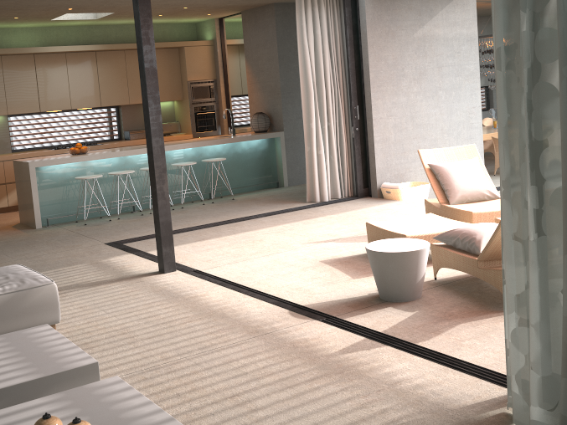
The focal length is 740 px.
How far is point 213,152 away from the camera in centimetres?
1140

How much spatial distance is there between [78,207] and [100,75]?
312 cm

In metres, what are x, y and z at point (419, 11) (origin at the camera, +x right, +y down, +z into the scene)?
(1.92, -2.86, 10.42)

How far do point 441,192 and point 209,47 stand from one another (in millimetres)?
6776

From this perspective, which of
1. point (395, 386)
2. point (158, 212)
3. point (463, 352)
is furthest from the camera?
point (158, 212)

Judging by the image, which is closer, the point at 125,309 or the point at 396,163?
the point at 125,309

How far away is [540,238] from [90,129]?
1091 centimetres

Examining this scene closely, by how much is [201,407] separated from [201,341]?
3.34 feet

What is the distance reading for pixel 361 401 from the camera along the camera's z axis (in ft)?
12.5

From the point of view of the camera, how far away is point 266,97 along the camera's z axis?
39.9ft

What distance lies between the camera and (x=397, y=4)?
10.2 metres

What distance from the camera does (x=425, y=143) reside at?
10.7 m

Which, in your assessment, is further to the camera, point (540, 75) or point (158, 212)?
point (158, 212)

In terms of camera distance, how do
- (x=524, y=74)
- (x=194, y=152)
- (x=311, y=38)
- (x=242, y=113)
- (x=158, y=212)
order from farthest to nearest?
(x=242, y=113) > (x=194, y=152) > (x=311, y=38) > (x=158, y=212) > (x=524, y=74)

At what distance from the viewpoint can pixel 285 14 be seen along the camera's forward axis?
11.7 m

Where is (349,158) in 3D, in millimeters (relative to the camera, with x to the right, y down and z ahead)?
(928, -763, 10423)

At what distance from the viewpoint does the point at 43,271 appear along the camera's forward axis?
23.8 feet

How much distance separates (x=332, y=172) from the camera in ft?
33.8

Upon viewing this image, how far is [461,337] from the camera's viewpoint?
4671 millimetres

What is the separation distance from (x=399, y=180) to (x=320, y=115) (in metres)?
1.46

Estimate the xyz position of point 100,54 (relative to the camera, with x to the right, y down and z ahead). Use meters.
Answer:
(-3.12, -2.68, 12.36)

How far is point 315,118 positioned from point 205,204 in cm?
209

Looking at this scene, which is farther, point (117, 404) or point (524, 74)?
point (117, 404)
